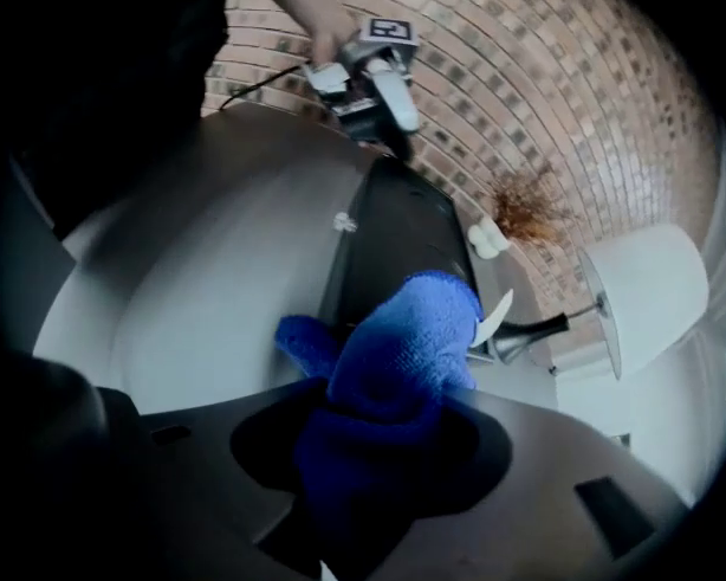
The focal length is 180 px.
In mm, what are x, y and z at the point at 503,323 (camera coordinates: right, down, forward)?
(284, 68, 301)

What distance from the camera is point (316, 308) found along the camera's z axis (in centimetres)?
17.0

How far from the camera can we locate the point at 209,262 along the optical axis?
13.8 cm

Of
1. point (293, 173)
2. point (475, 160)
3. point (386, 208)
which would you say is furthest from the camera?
point (475, 160)

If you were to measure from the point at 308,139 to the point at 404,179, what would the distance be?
251 millimetres

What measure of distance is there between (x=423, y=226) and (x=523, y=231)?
304 mm

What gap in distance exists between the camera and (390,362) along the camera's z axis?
0.08 m

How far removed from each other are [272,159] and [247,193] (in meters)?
0.10

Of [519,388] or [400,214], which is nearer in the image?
[400,214]

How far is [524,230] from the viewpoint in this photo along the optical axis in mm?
291

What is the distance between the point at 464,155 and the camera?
443 mm

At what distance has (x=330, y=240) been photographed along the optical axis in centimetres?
21.2

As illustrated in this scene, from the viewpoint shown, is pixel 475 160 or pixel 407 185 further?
pixel 475 160

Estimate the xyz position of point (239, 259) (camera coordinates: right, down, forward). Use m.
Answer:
(-0.121, -0.030, 0.153)

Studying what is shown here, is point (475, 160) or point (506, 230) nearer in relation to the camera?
point (506, 230)

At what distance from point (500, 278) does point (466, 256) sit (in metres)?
0.35

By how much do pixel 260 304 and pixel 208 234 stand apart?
0.10 meters

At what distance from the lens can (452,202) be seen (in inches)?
9.56

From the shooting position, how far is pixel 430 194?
227mm

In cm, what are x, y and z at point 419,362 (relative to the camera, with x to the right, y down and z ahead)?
(2.6, 3.4, 7.8)

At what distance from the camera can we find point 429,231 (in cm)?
18.8

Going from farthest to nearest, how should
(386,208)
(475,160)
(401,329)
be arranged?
(475,160) > (386,208) > (401,329)

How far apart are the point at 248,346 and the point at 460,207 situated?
2.507 ft
